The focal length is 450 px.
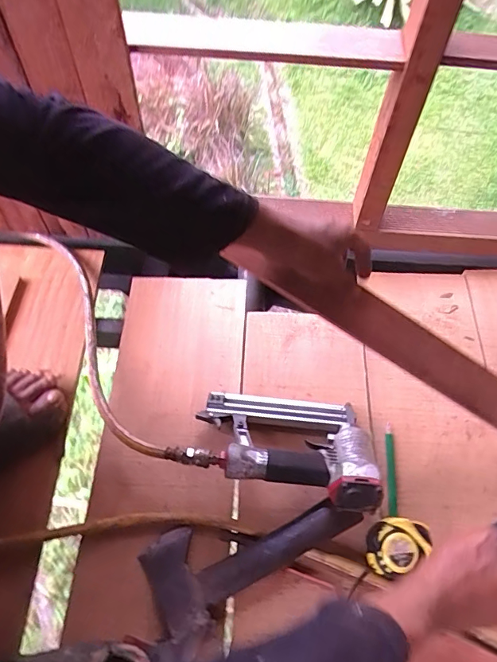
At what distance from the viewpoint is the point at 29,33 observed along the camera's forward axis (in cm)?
54.7

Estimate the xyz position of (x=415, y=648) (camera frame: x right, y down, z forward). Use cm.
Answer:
(19.5, 37.0, 49.7)

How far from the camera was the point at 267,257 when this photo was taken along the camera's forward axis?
0.493 metres

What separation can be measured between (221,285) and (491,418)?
1.516ft

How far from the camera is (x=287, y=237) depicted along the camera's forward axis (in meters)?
0.461

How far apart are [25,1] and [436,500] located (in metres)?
0.780

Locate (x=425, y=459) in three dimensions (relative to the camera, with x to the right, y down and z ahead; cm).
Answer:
(25.5, 18.6, 63.0)

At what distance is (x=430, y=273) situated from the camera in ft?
2.672

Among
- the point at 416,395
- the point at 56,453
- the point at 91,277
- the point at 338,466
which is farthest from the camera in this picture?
the point at 91,277

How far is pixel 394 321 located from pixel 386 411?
0.576 feet

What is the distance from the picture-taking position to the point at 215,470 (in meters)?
0.612

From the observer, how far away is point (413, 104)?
586 mm

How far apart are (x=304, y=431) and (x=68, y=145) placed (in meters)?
0.451

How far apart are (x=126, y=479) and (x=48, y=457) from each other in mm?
107

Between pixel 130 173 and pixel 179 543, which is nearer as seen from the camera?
pixel 130 173

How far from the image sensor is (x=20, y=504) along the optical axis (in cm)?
58.0

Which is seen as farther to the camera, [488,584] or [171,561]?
[171,561]

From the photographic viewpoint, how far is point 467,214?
2.625 feet

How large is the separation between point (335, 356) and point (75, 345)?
41.2cm

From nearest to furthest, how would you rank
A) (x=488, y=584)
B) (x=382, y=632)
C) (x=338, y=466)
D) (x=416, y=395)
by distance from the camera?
1. (x=382, y=632)
2. (x=488, y=584)
3. (x=338, y=466)
4. (x=416, y=395)

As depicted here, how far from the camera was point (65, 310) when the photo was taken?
29.66 inches

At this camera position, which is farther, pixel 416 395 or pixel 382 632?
pixel 416 395

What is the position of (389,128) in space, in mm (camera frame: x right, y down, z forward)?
(194, -277, 627)
